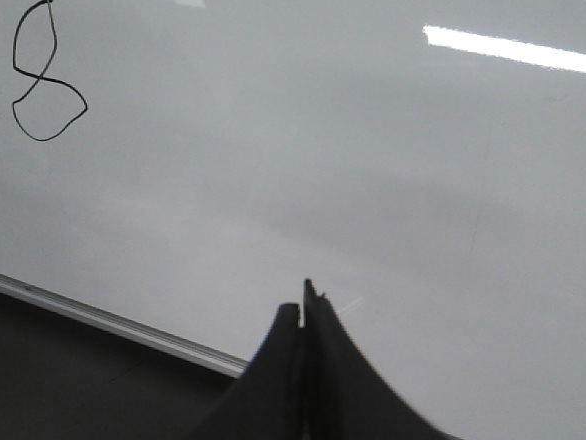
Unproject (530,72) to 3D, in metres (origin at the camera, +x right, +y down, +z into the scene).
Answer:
(0.139, -0.086, 0.286)

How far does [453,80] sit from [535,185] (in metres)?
0.08

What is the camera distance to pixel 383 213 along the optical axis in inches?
13.21

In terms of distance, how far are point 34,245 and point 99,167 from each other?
10.9cm

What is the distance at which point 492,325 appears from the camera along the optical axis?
0.33 meters

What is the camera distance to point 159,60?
356mm

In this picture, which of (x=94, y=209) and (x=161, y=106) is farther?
(x=94, y=209)

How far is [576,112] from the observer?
284 mm

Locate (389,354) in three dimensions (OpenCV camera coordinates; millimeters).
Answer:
(71, 98, 364)

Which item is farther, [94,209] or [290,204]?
[94,209]

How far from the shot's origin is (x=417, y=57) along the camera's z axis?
303 millimetres

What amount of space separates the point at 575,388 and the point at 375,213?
0.17 m

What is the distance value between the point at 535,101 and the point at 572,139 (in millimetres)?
31

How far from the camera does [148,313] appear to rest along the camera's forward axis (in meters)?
0.43

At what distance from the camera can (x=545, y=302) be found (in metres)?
0.32

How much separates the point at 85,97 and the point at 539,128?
0.32 meters

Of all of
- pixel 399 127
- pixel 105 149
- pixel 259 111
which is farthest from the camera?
pixel 105 149

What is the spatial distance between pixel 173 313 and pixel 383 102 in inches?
9.68

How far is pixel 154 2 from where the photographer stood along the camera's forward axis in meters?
0.34

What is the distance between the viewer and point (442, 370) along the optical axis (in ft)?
1.16

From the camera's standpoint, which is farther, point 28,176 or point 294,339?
point 28,176

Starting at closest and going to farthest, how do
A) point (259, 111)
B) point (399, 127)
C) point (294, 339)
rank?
point (294, 339), point (399, 127), point (259, 111)

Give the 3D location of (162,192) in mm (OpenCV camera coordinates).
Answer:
(-102, -22, 386)
